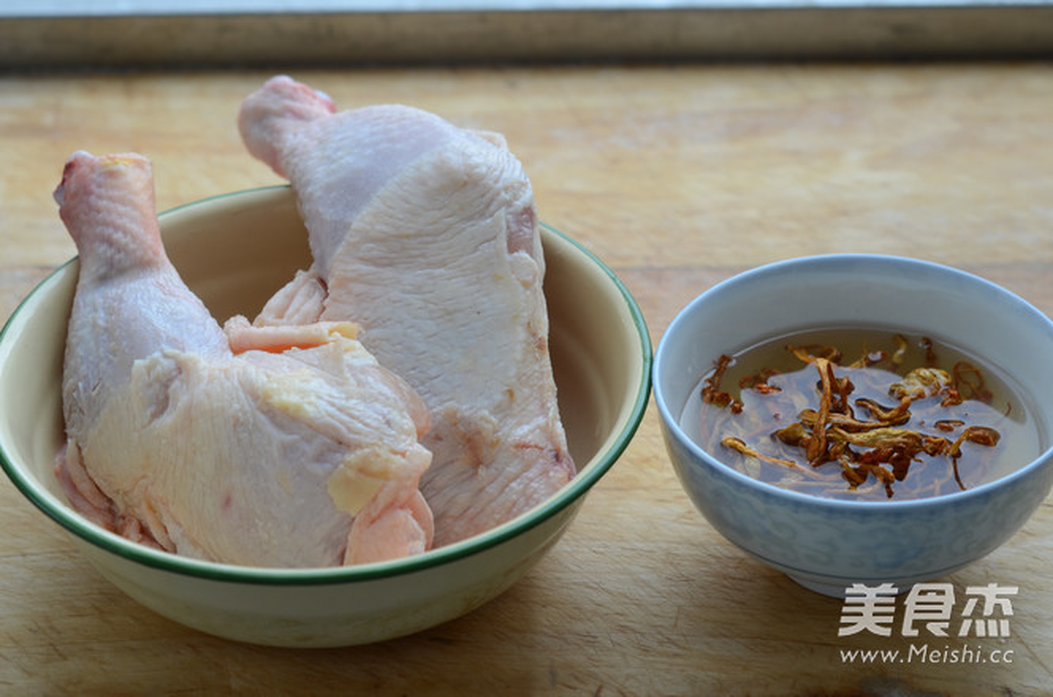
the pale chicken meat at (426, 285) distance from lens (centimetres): 57
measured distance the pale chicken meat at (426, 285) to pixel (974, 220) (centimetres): 29
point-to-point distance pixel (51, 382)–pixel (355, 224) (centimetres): 11
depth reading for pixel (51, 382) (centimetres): 57
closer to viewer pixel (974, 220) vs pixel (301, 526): pixel (301, 526)
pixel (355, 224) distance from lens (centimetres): 58
